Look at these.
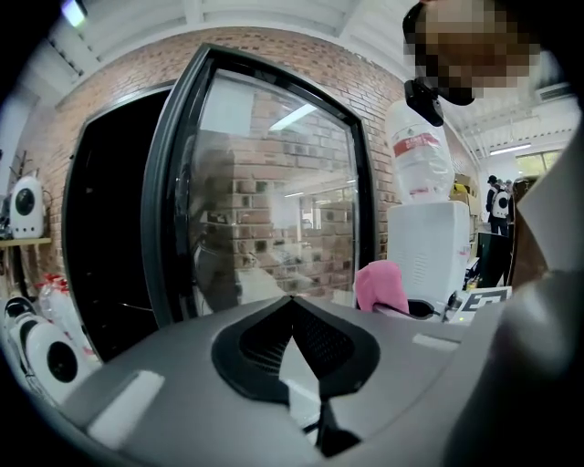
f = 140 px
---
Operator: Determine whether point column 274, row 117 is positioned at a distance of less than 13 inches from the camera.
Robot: yep
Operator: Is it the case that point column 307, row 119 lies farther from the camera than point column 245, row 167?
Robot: yep
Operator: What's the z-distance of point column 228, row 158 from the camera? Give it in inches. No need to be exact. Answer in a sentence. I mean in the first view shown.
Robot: The distance between the lens and point column 228, row 158 is 6 inches.
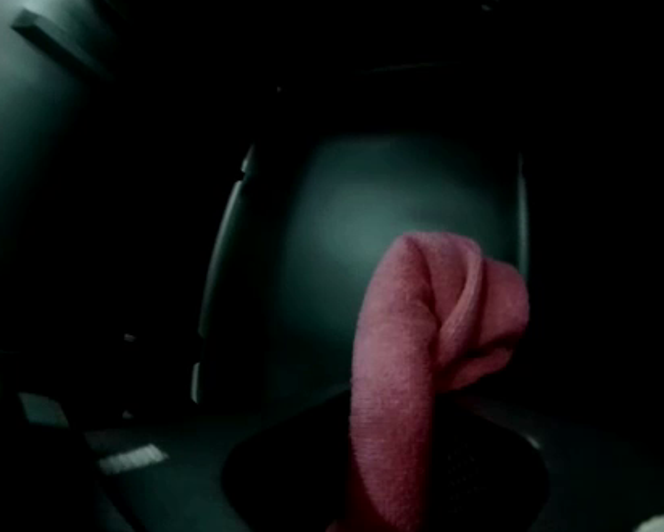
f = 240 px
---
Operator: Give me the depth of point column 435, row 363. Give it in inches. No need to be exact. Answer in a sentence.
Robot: From the lens, point column 435, row 363 is about 3 inches away.
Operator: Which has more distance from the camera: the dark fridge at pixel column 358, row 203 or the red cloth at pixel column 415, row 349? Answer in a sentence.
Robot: Given the red cloth at pixel column 415, row 349 and the dark fridge at pixel column 358, row 203, the farther one from the lens is the dark fridge.
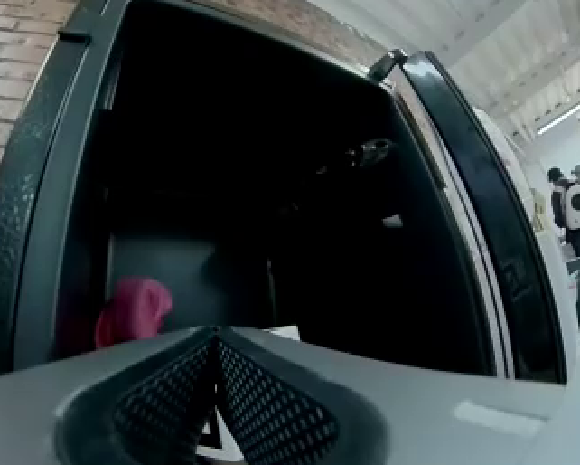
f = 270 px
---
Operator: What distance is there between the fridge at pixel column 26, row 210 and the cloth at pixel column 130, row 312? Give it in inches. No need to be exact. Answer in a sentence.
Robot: Measured point to point, the fridge at pixel column 26, row 210 and the cloth at pixel column 130, row 312 are 8 inches apart.
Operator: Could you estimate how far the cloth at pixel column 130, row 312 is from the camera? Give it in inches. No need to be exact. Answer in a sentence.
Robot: The z-distance from the camera to the cloth at pixel column 130, row 312 is 10 inches.
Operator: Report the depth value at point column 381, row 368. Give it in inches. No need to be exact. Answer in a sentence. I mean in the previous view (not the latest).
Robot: In camera coordinates, point column 381, row 368 has a depth of 3 inches.
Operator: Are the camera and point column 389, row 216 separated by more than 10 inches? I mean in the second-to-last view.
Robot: nope
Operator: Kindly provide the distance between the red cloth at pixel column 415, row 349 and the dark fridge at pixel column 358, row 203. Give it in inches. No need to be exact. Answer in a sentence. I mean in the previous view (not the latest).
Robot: The 3D distance between the red cloth at pixel column 415, row 349 and the dark fridge at pixel column 358, row 203 comes to 6 inches.
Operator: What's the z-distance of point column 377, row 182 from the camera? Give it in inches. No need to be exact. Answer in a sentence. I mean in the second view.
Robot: From where the picture was taken, point column 377, row 182 is about 8 inches away.
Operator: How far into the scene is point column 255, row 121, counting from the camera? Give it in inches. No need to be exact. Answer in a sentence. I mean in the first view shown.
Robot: Measured from the camera, point column 255, row 121 is 7 inches away.
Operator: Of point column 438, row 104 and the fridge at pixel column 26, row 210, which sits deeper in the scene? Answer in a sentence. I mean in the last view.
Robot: Of point column 438, row 104 and the fridge at pixel column 26, row 210, the one farther from the camera is point column 438, row 104.
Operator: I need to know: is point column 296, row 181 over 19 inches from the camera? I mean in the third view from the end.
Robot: nope
